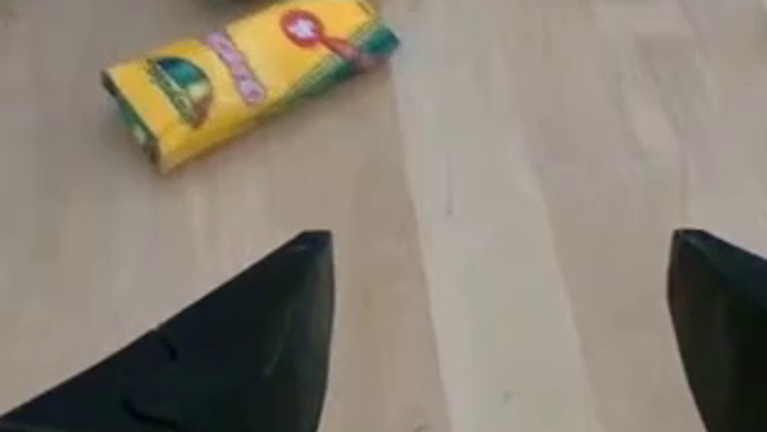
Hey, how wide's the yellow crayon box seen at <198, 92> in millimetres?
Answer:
approximately 31mm
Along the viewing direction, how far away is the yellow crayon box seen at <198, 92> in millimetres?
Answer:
approximately 243mm
